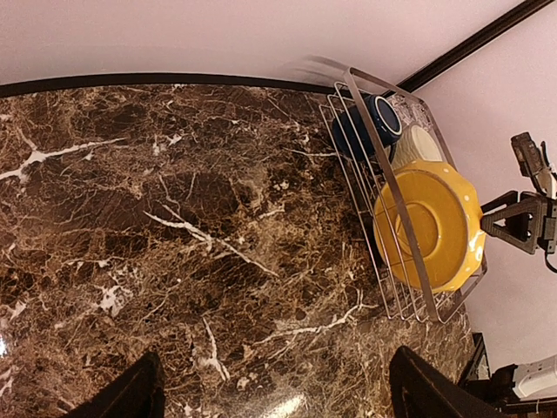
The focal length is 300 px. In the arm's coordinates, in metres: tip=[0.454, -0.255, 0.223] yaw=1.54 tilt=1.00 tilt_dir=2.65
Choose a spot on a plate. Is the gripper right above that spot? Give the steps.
Plate: at (441, 202)
Spot straight below the gripper: (153, 345)
Gap right in the image ≈ 0.277 m
Gap up in the image ≈ 0.157 m
Image right, in the arm's axes = (cos(yaw), sin(yaw)) = (cos(1.54), sin(1.54)) = (0.031, 1.000)
Image up, in the arm's axes = (-sin(yaw), cos(yaw)) = (-1.000, 0.031)
Move = gap right · image right + gap up · image up = 0.277 · (0.031, 1.000) + 0.157 · (-1.000, 0.031) = (-0.148, 0.282) m
Target = tip + move = (0.454, -0.255) + (-0.148, 0.282) = (0.306, 0.027) m
Distance to move = √((-0.148)² + 0.282²) = 0.318 m
Lined up (within 0.02 m)? 0.318 ≥ 0.02, so no
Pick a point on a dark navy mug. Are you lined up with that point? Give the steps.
Dark navy mug: at (385, 119)
Spot straight below the gripper: (153, 345)
Gap right in the image ≈ 0.261 m
Gap up in the image ≈ 0.308 m
Image right, in the arm's axes = (cos(yaw), sin(yaw)) = (cos(1.54), sin(1.54)) = (0.031, 1.000)
Image up, in the arm's axes = (-sin(yaw), cos(yaw)) = (-1.000, 0.031)
Move = gap right · image right + gap up · image up = 0.261 · (0.031, 1.000) + 0.308 · (-1.000, 0.031) = (-0.300, 0.271) m
Target = tip + move = (0.454, -0.255) + (-0.300, 0.271) = (0.154, 0.016) m
Distance to move = √((-0.300)² + 0.271²) = 0.404 m
Lined up (within 0.02 m)? 0.404 ≥ 0.02, so no
